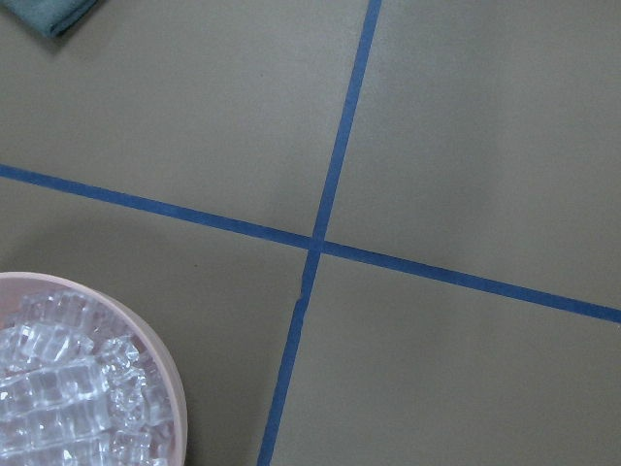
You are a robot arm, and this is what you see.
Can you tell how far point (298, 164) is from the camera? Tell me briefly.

Somewhere near 14.3 inches.

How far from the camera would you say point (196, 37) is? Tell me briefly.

Close to 14.8 inches.

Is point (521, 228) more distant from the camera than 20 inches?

no

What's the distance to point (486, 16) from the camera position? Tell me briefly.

About 14.7 inches.

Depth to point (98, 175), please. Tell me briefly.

About 14.4 inches.

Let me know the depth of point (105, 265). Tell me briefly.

Somewhere near 14.1 inches.

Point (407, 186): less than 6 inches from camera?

no

